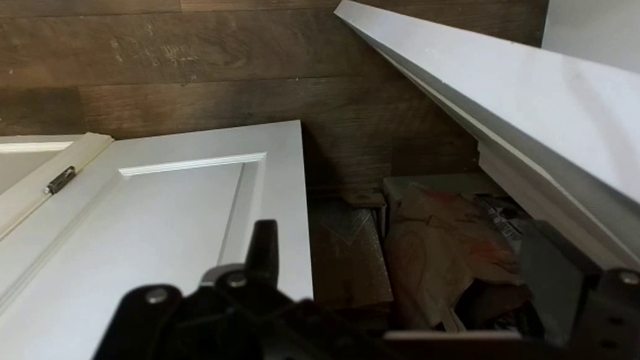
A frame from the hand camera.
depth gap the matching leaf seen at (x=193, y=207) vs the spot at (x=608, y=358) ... 0.639 meters
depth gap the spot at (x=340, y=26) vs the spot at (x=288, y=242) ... 0.485 meters
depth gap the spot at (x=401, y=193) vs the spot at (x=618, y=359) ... 1.051 meters
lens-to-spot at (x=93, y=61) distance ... 1.057 meters
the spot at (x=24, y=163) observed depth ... 0.957 meters
